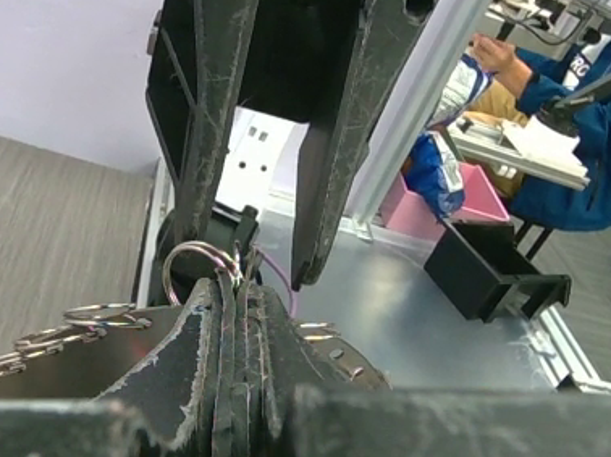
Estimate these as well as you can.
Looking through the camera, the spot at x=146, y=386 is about 8.3 cm away.
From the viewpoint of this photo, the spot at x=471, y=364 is 74.7 cm away.
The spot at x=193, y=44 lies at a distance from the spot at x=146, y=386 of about 12.9 cm.
